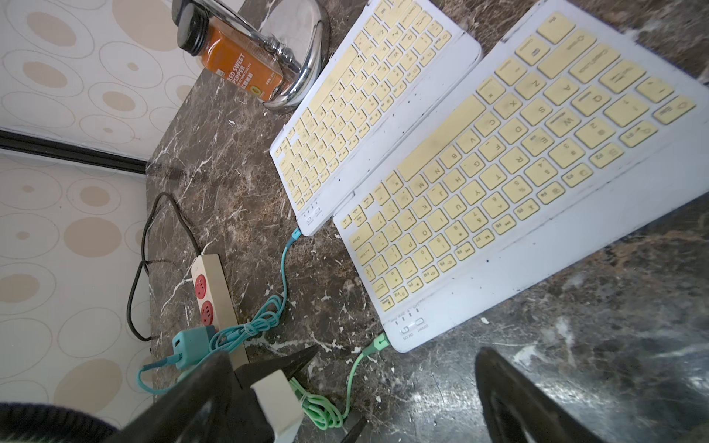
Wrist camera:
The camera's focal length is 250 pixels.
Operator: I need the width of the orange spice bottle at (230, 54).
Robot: approximately 4.9 cm
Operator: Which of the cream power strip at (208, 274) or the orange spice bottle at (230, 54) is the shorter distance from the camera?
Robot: the orange spice bottle
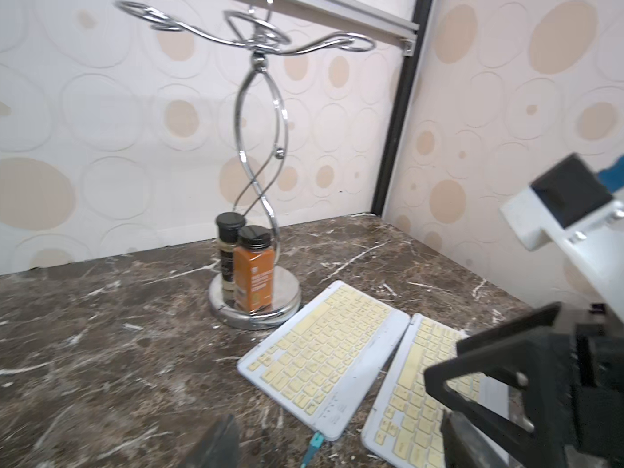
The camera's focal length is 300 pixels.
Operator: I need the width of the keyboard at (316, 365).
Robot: approximately 14.8 cm
